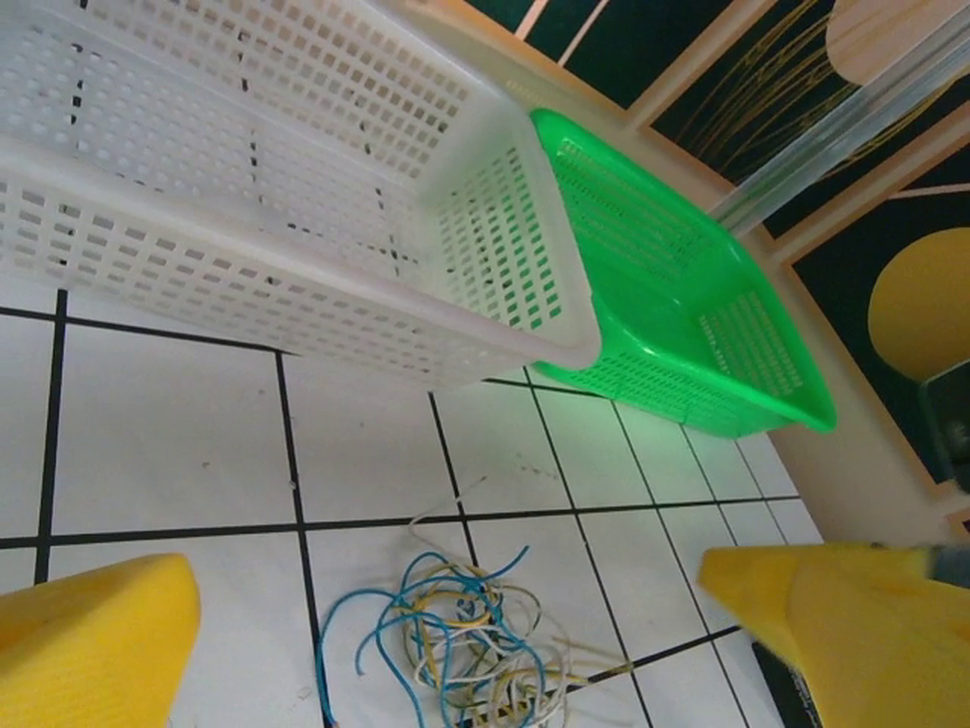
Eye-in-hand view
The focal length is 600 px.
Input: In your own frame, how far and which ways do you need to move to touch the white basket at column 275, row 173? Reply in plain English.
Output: To land the fingertips on the white basket, translate the gripper 5.6 inches left, 0.4 inches up and 13.5 inches forward.
